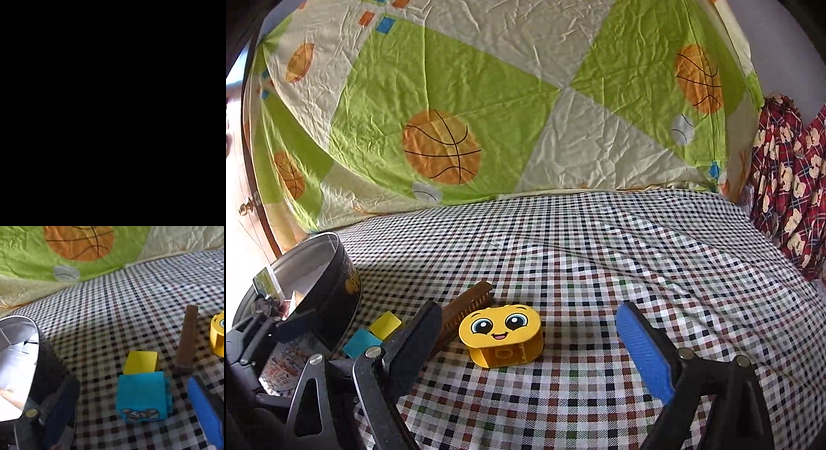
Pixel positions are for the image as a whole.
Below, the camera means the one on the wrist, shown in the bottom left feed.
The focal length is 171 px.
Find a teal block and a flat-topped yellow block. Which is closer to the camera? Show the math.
Teal block: pixel (142, 396), depth ≈ 12.2 cm
Flat-topped yellow block: pixel (140, 361), depth ≈ 15.6 cm
Depths: 12.2 < 15.6
Closer to the camera: teal block
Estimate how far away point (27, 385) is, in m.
0.181
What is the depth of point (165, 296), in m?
0.284
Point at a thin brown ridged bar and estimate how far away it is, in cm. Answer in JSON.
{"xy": [188, 335], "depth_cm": 17.1}
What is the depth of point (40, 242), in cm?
30.5
